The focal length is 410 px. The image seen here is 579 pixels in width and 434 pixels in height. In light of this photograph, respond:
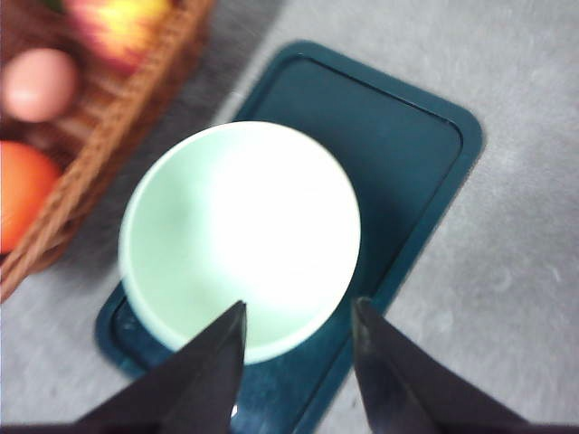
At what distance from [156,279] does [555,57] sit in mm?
299

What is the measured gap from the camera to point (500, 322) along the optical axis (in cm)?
24.6

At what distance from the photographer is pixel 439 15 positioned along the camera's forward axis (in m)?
0.30

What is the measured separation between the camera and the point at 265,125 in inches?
9.31

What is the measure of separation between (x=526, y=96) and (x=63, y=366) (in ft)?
1.21

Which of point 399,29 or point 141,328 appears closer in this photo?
point 141,328

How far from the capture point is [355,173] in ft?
0.92

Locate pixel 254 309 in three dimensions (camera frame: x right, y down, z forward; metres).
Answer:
(-0.026, 0.057, 0.250)

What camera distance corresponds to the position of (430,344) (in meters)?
0.25

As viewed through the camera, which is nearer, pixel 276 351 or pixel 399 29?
pixel 276 351

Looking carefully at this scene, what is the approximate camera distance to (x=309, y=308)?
221 millimetres

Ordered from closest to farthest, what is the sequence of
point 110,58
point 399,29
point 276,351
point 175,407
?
point 175,407 < point 276,351 < point 110,58 < point 399,29

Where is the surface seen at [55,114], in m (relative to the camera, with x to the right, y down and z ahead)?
(-0.183, -0.077, 0.311)

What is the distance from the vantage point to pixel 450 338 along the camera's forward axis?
0.25 meters

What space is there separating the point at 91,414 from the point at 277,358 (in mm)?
201

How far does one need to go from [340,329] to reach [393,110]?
153mm

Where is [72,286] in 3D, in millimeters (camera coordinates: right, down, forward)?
(-164, 51, 301)

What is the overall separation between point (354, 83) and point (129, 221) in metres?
0.18

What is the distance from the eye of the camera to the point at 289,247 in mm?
267

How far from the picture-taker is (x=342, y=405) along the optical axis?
250 mm

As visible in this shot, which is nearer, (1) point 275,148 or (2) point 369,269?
(1) point 275,148

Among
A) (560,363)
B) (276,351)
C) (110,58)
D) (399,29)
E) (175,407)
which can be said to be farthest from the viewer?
(399,29)
